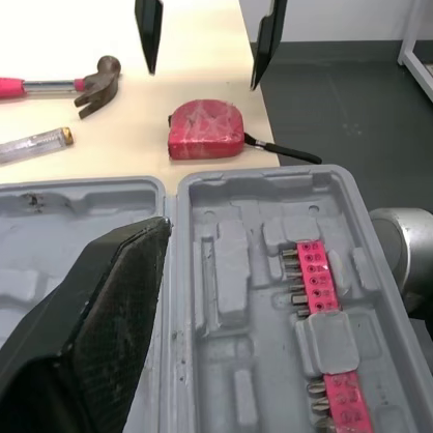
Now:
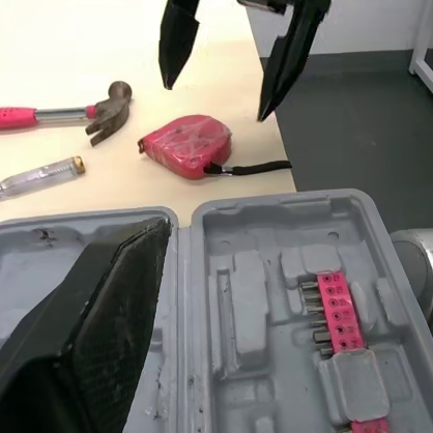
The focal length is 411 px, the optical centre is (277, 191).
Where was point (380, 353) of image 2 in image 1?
[353, 316]
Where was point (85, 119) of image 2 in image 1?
[74, 92]
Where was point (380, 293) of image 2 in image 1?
[356, 261]
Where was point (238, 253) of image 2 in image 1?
[222, 222]
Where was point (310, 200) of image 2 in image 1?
[292, 174]
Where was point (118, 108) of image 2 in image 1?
[107, 82]
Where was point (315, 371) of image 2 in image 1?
[292, 330]
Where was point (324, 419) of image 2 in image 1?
[299, 372]
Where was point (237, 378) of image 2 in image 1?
[218, 336]
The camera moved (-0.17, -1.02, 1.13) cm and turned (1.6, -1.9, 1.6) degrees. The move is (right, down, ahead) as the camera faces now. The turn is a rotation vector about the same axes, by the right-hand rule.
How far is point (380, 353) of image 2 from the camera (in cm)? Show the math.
Match in image 1: (353, 316)
Lens distortion: small
With the camera's turn undone = (353, 316) rotated by (-1.6, 1.9, -1.6) degrees = (372, 327)
Shift in y = 327 − 353 = -26 px
Pixels from centre = 327 − 191 = 136 px
Depth = (focal length × move down − pixels from centre × move ahead) / shift = (411 × (-1.02) − 136 × 1.13) / (-26) = (-419.22 − 153.68) / (-26) = -572.9 / (-26) = 22.0 cm
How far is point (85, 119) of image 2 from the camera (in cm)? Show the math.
Match in image 1: (74, 92)
Lens distortion: small
With the camera's turn undone = (74, 92) rotated by (-1.6, 1.9, -1.6) degrees = (89, 111)
Shift in y = 111 − 119 = -8 px, too small to triangulate
Depth ≈ 35.8 cm
